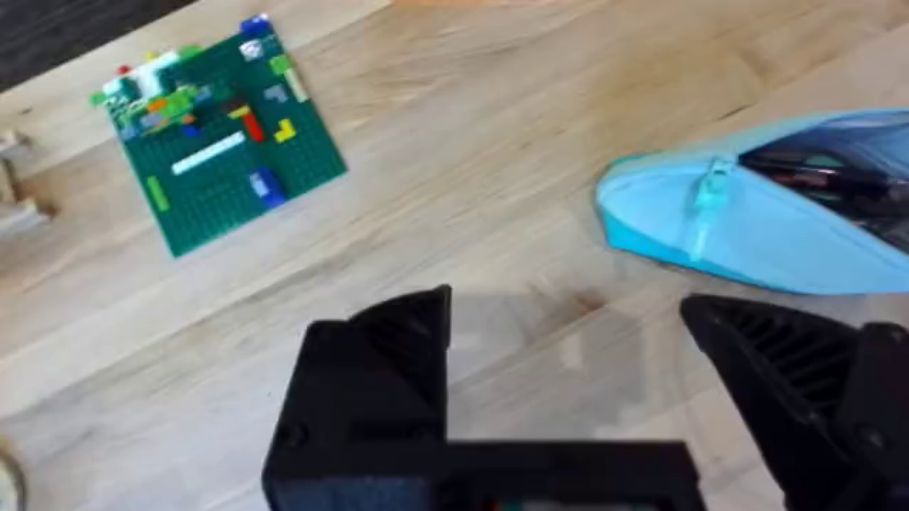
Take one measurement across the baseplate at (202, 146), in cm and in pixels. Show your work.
Actual span ≈ 14.9 cm
Edge pixels: (138, 179), (296, 99)
Span in the image = √((296 - 138)² + (179 - 99)²) = 177 px
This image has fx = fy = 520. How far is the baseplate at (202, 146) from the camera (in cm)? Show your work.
Depth = focal length × actual span / span in the image = 520 × 14.9 / 177 = 43.8 cm
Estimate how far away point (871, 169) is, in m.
0.378
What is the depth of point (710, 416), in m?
0.394
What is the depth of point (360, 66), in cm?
45.0
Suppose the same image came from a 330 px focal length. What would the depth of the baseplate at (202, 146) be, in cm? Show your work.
Depth = focal length × actual span / span in the image = 330 × 14.9 / 177 = 27.8 cm
